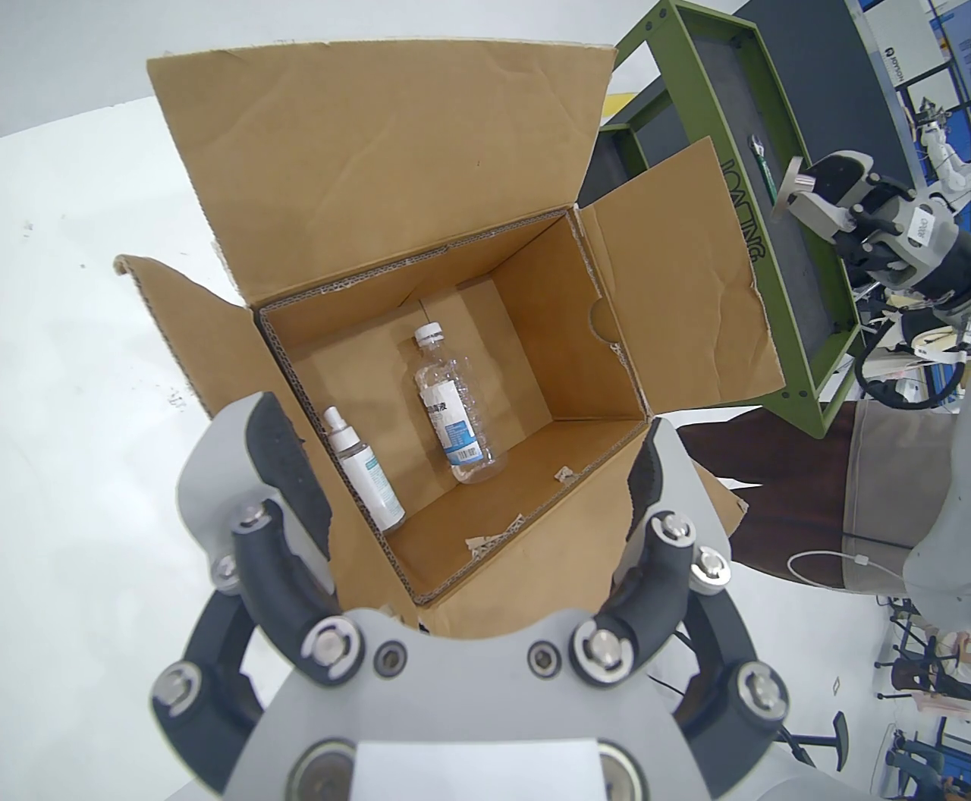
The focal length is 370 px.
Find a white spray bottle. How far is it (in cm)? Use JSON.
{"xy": [364, 472], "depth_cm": 35.7}
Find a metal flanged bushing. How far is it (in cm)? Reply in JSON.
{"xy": [796, 182], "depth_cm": 29.1}
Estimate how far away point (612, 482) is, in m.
0.336
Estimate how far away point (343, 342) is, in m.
0.393
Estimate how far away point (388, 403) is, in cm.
41.3
